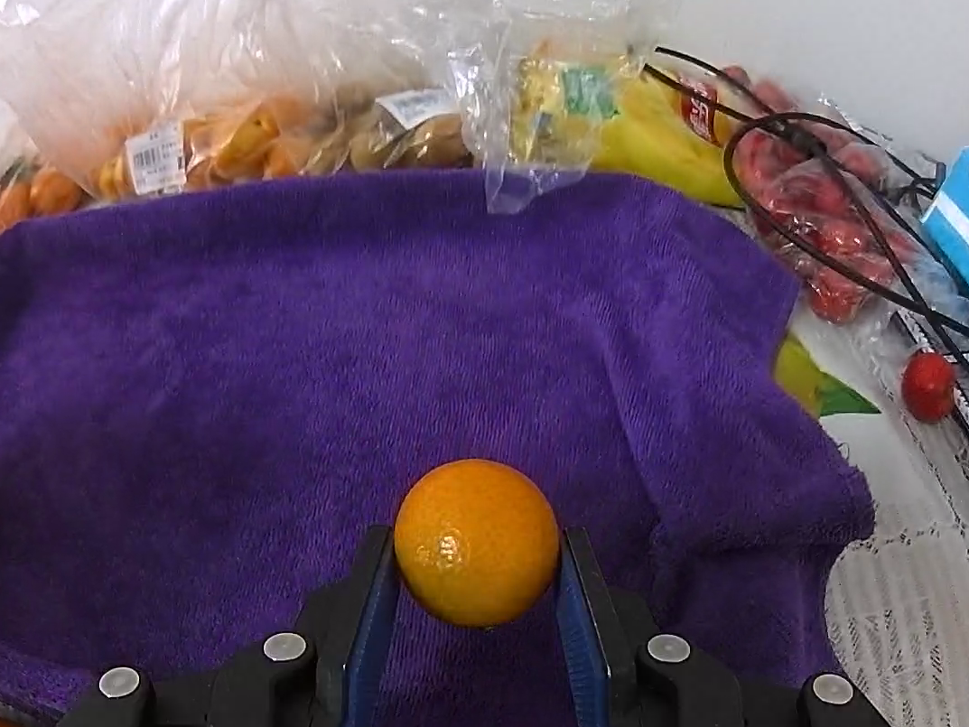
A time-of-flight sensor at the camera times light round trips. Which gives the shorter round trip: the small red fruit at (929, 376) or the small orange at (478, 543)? the small orange
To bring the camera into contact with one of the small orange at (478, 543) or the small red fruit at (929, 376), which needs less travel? the small orange
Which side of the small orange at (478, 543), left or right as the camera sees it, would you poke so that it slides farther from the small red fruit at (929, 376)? right
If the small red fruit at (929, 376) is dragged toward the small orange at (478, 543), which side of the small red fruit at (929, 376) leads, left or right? left
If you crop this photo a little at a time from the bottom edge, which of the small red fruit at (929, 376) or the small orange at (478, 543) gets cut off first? the small orange
